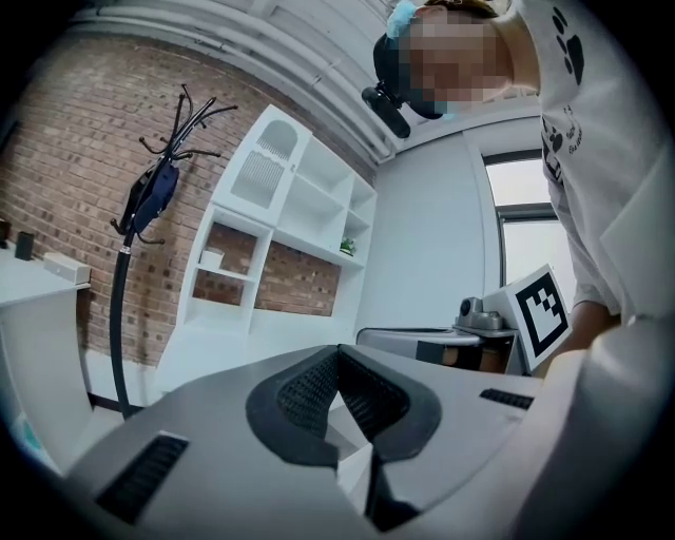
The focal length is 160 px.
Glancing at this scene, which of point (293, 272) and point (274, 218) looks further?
point (293, 272)

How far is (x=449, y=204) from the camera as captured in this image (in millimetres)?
1107

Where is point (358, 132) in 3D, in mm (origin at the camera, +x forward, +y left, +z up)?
(1290, -214, 1331)

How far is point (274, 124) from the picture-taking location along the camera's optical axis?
0.653 m

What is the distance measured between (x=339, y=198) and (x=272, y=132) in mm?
610

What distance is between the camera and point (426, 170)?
4.324ft

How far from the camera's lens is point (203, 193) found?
2.319 feet

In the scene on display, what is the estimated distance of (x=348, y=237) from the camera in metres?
1.300

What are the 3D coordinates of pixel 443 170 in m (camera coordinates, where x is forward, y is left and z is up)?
(1.191, -0.998, 0.908)

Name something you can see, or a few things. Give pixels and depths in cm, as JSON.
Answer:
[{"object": "white shelving", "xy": [280, 228], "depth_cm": 73.0}]

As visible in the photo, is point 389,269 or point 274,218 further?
point 389,269

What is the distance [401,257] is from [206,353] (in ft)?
4.582

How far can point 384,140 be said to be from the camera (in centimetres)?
137.0

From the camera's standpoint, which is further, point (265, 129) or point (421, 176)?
point (421, 176)

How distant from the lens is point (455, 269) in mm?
993

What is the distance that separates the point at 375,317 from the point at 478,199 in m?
1.285

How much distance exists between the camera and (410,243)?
50.92 inches

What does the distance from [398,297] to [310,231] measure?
869mm
